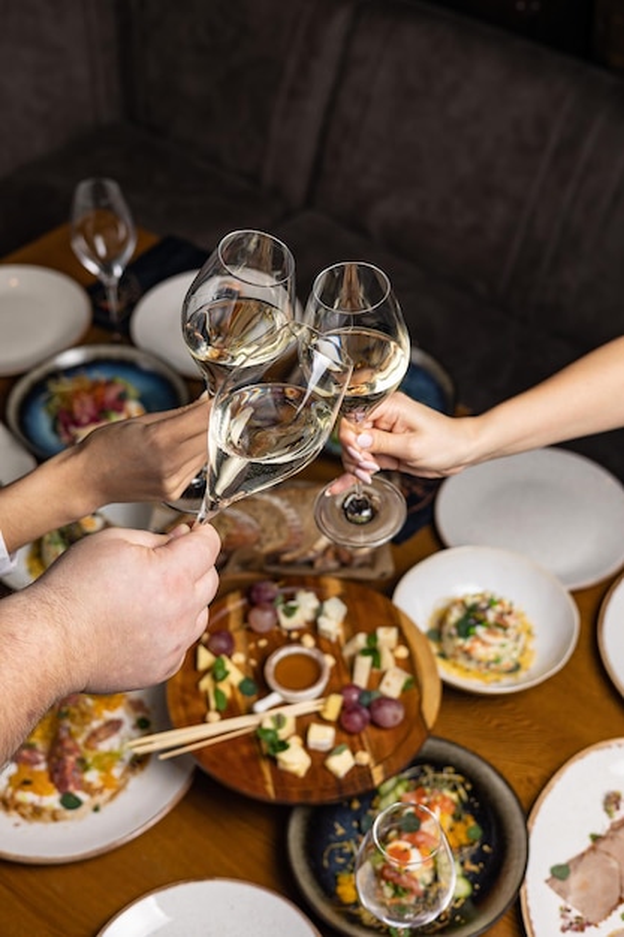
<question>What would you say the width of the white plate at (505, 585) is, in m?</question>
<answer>Approximately 0.20m.</answer>
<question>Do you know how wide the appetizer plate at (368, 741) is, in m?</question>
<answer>It's about 0.26m across.</answer>
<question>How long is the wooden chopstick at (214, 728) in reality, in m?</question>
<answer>0.20m.</answer>
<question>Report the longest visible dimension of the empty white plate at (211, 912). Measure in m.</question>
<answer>Around 0.19m long.</answer>
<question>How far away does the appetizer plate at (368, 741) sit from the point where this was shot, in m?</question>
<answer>1.69m, roughly.</answer>
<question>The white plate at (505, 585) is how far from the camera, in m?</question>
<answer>I'd say 1.89m.</answer>
